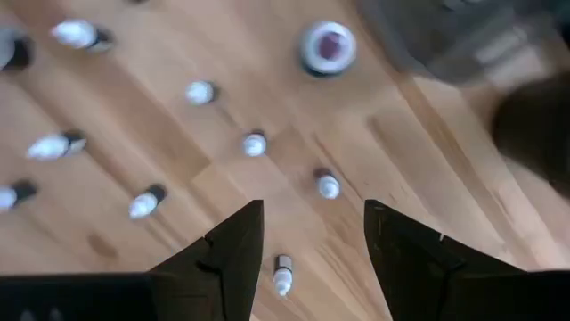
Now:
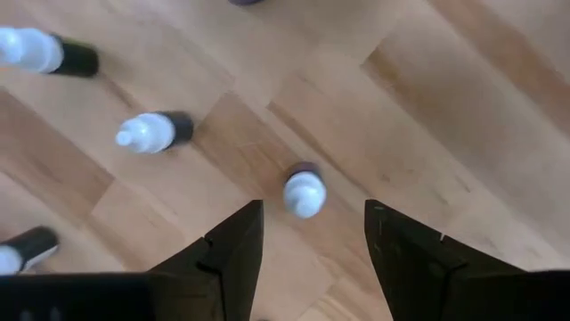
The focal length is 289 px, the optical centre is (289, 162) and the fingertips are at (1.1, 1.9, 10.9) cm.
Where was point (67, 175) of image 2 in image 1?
[182, 156]
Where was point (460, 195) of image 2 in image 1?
[402, 196]
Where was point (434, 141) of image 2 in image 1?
[394, 167]
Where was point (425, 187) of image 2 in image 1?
[385, 191]
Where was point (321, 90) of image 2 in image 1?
[340, 131]
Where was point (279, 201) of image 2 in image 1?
[305, 188]
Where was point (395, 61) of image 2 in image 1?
[382, 124]
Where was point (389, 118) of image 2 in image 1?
[374, 152]
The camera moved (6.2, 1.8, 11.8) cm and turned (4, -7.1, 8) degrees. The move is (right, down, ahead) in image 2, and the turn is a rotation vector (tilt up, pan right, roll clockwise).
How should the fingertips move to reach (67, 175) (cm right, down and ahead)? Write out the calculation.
In image 1: (182, 156)
Lens distortion: small
Without the rotation = (182, 156) rotated by (-4, 7.1, -8) degrees = (222, 188)
Shift in x = 222 - 67 = 155 px
Pixels from centre = 222 - 289 = -67 px
Depth = (focal length * move right - pixels from centre * move ahead) / shift = (289 * 6.2 - (-67) * 11.8) / 155 = (1791.8 - (-790.6)) / 155 = 2582.4 / 155 = 16.7 cm
Right of the camera ~ -13.1 cm
Down from the camera ~ 0.7 cm
Offset = (right, down, depth) - fingertips = (-13.1, 0.7, 16.7) - (1.1, 1.9, 10.9) = (-14.2, -1.2, 5.8) cm
Between the fingers? no
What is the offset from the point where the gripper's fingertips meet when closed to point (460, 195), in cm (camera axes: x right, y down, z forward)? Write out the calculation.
In image 1: (402, 196)
Lens distortion: small
Without the rotation = (402, 196) rotated by (-4, 7.1, -8) degrees = (452, 199)
Shift in x = 452 - 460 = -8 px, too small to triangulate
Estimated depth ~ 15.0 cm
Right of the camera = (x - centre x) * depth / focal length = (460 - 289) * 15.0 / 289 = 8.9 cm
Down from the camera = (y - centre y) * depth / focal length = (195 - 162) * 15.0 / 289 = 1.7 cm
Offset = (right, down, depth) - fingertips = (8.9, 1.7, 15.0) - (1.1, 1.9, 10.9) = (7.8, -0.2, 4.1) cm
Between the fingers? no
